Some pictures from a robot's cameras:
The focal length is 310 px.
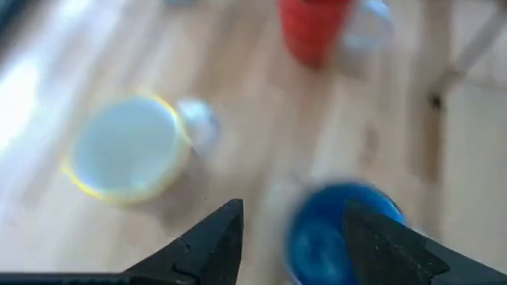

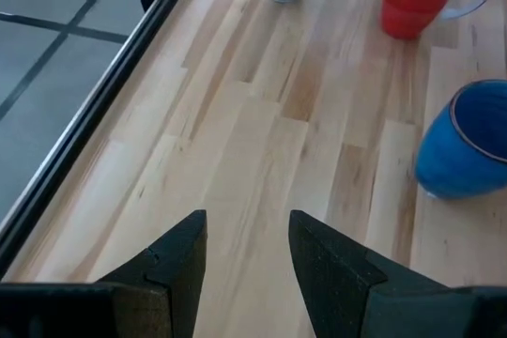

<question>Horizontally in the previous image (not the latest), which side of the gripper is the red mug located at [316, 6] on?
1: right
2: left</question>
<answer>1: right</answer>
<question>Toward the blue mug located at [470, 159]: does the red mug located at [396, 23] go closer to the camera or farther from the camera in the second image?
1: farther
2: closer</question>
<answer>2: closer</answer>
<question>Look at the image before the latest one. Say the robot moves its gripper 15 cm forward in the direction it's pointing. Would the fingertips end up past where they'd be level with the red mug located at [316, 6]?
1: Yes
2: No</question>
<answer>2: No</answer>
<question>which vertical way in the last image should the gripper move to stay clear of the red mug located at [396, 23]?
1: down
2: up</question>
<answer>1: down</answer>
